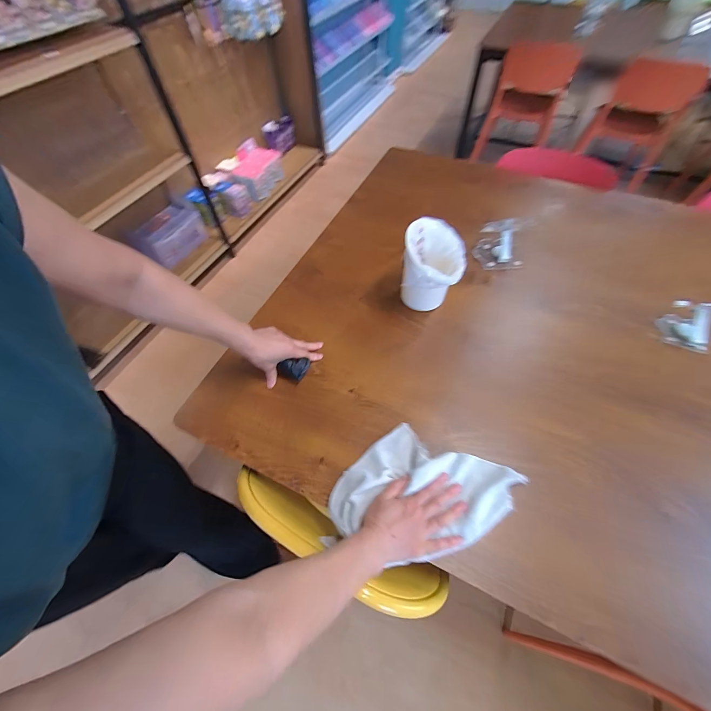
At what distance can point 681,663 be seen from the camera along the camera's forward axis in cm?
40.6

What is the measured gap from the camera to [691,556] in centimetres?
46.9

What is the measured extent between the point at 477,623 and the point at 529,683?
217 millimetres

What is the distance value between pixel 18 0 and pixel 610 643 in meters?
1.951

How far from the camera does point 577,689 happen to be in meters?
0.915

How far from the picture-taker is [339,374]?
2.156 feet

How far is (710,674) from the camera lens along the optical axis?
0.399m

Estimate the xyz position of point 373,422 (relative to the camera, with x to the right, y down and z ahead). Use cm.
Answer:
(3.6, 13.2, 59.6)

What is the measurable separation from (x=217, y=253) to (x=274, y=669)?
204.1 cm

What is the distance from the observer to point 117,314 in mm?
1588

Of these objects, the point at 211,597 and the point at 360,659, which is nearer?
the point at 211,597

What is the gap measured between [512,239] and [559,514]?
0.694 m

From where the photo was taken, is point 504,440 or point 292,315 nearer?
point 504,440

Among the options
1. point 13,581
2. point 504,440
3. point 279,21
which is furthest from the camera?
point 279,21

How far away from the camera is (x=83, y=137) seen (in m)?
1.430

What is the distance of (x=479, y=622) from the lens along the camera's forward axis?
990mm

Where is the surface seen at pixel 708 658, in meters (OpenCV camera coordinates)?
(0.475, 0.409, 0.408)

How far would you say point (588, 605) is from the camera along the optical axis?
0.444m

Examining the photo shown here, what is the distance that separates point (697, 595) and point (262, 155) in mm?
2621

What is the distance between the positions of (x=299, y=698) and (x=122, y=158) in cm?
233.9

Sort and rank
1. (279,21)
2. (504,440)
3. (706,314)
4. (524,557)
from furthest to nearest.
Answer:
1. (279,21)
2. (706,314)
3. (504,440)
4. (524,557)

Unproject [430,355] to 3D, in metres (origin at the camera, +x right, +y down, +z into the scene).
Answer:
(0.170, -0.001, 0.685)

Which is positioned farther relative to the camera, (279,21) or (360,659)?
(279,21)
